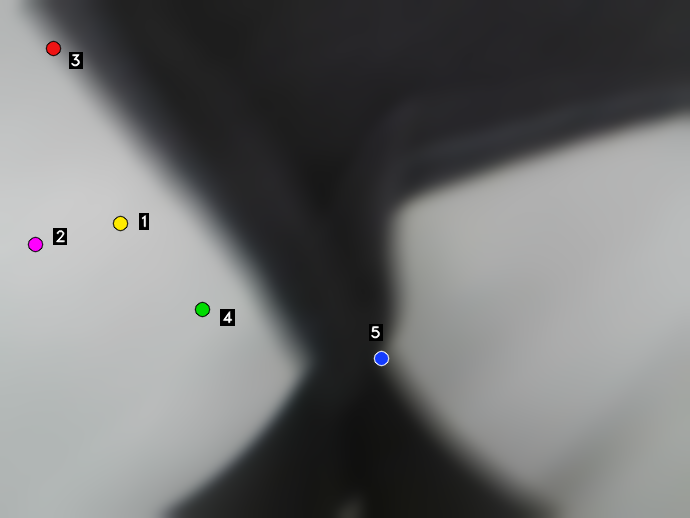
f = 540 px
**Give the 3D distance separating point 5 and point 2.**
4.6 inches

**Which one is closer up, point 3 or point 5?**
point 5

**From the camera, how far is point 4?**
6.8 inches

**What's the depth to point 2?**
6.5 inches

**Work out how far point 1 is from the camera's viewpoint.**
6.7 inches

